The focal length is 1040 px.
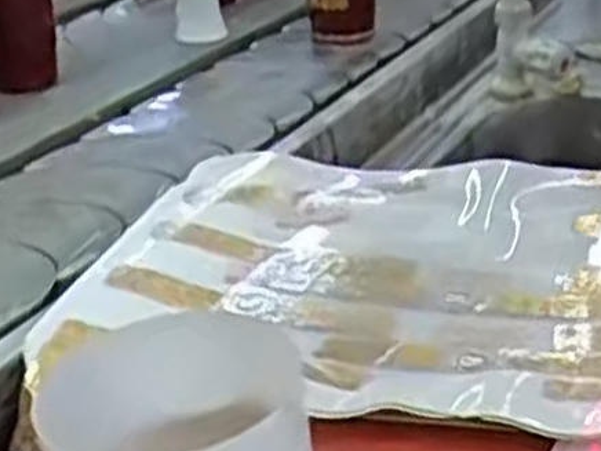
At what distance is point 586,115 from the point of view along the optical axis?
1.113 meters

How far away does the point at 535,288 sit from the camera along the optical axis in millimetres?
686

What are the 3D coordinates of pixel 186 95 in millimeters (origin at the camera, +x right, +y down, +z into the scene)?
(-119, -136, 1100)

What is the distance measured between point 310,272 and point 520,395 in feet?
0.681

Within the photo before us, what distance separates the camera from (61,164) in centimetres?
92.7

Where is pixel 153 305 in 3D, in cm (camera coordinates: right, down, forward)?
(-9.4, 5.1, 67.3)

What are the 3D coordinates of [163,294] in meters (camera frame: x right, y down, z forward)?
(-0.090, 0.045, 0.691)

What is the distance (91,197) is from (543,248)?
15.05 inches

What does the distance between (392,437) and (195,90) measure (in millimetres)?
652

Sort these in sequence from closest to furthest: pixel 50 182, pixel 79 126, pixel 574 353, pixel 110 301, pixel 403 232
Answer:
1. pixel 574 353
2. pixel 110 301
3. pixel 403 232
4. pixel 50 182
5. pixel 79 126

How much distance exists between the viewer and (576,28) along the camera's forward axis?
1270 mm

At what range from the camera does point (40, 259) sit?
2.519 ft

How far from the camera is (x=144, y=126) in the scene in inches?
40.14

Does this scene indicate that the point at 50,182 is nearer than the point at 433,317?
No

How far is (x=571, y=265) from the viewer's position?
2.312 feet

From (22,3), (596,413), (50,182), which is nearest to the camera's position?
(596,413)

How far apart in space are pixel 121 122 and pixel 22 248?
264mm

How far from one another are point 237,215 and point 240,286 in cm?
9.8

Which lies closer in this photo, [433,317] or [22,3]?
[433,317]

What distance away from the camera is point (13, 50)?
115.7 centimetres

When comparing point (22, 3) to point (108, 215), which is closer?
point (108, 215)

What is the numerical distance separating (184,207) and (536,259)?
26.7 centimetres

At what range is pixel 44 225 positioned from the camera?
2.736 ft
